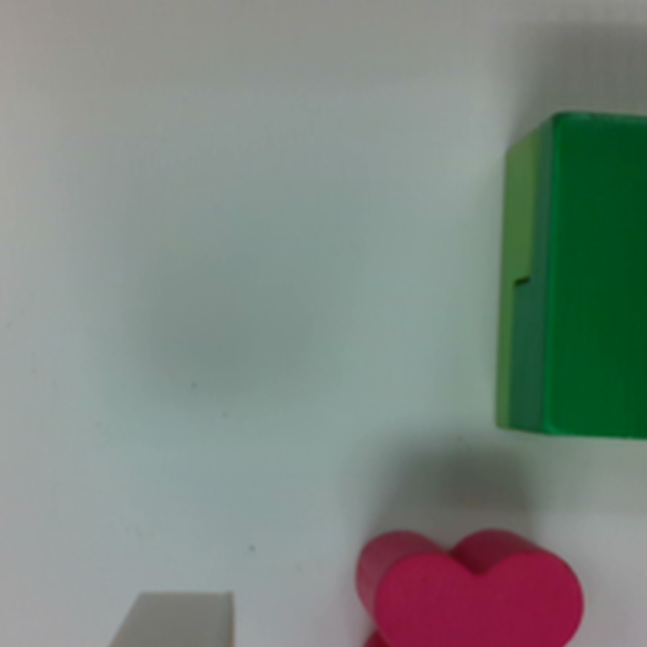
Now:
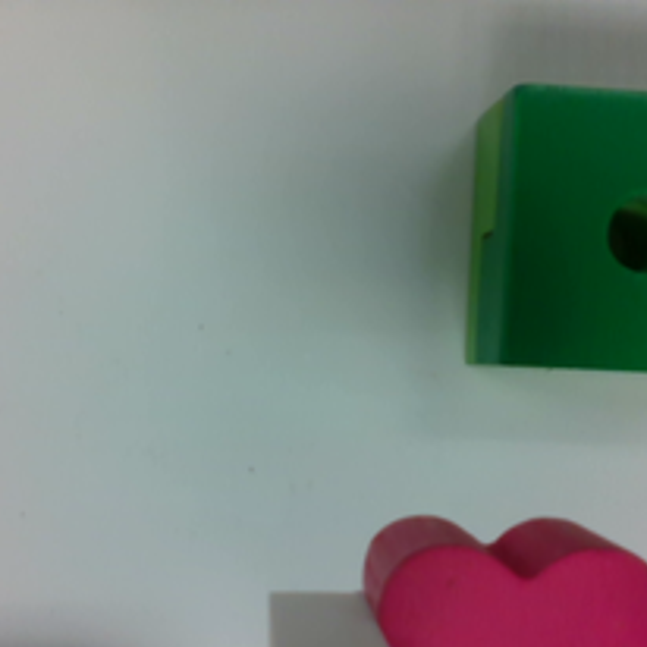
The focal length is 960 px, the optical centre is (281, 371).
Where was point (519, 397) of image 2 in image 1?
[558, 464]
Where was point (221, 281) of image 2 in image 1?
[217, 336]
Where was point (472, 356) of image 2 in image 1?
[505, 420]
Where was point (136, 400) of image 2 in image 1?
[121, 473]
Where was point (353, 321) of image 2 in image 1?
[368, 380]
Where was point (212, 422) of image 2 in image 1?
[208, 497]
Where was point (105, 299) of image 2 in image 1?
[85, 359]
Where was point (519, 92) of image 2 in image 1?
[560, 122]
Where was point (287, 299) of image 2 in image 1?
[293, 356]
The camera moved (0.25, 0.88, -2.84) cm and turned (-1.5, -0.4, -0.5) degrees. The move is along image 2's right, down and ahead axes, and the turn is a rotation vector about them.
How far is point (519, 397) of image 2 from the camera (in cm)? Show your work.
In image 1: (558, 464)
Lens distortion: small
Corrected for the turn = (558, 464) rotated by (1.5, 0.4, 0.5) degrees = (564, 441)
Disparity in x = 564 - 519 = 45 px
Pixels from centre = 564 - 281 = 283 px
Depth = (focal length · move right - pixels from centre · move ahead) / disparity = (960 · 0.25 - 283 · (-2.84)) / 45 = (240 - (-803.72)) / 45 = 1043.72 / 45 = 23.2 cm
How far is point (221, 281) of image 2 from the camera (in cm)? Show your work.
In image 1: (217, 336)
Lens distortion: small
Corrected for the turn = (217, 336) rotated by (1.5, 0.4, 0.5) degrees = (224, 310)
Disparity in y = 310 - 281 = 29 px
Pixels from centre = 310 - 371 = -61 px
Depth = (focal length · move down - pixels from centre · move ahead) / disparity = (960 · 0.88 - (-61) · (-2.84)) / 29 = (844.8 - 173.24) / 29 = 671.56 / 29 = 23.2 cm
